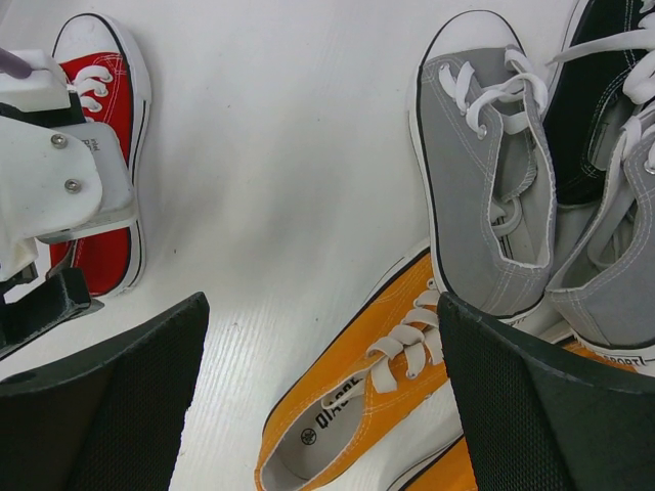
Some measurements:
In a photo editor, should I drag the orange shoe at pixel (381, 367) left or right to bring it horizontally closer to the red shoe at pixel (96, 51)?
(1) right
(2) left
Answer: (2)
If the red shoe at pixel (96, 51) and the orange shoe at pixel (381, 367) were towed in a line straight toward the camera, would the red shoe at pixel (96, 51) be in front?
(1) yes
(2) no
Answer: (2)
The red shoe at pixel (96, 51) would end up on which side, left or right, if the picture were turned through 180°?
(1) right
(2) left
Answer: (1)
With view-space z negative in front of the camera, would the orange shoe at pixel (381, 367) or the red shoe at pixel (96, 51) have a z of smaller magnitude? Select the red shoe at pixel (96, 51) or the orange shoe at pixel (381, 367).
(1) the red shoe
(2) the orange shoe
Answer: (2)
Hooking the grey shoe at pixel (478, 137) and towing it leftward across the picture would take it which way, away from the centre or toward the centre?
(1) toward the centre
(2) away from the centre
Answer: (1)
